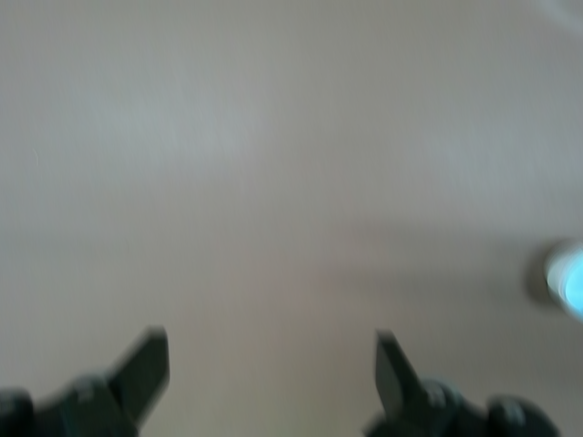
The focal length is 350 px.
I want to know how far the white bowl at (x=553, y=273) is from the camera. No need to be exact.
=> roughly 23 in
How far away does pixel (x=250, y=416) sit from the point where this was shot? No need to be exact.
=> roughly 26 in
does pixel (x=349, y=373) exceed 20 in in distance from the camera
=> yep
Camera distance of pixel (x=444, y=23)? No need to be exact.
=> roughly 22 in
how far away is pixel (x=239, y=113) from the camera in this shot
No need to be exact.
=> roughly 23 in
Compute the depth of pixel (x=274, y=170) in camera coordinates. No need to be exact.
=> roughly 23 in
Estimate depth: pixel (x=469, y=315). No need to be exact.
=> roughly 24 in
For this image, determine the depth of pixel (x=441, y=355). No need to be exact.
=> roughly 25 in
